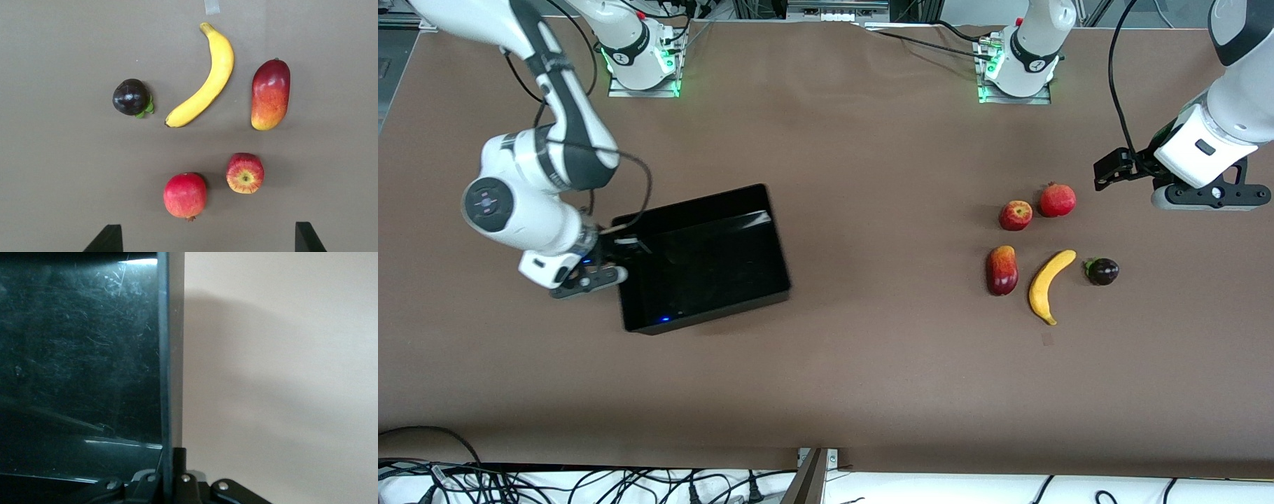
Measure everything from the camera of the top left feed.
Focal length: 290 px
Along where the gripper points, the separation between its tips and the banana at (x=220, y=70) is 33.3 centimetres.
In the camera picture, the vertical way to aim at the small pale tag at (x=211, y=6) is up.
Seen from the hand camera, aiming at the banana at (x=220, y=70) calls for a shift up.
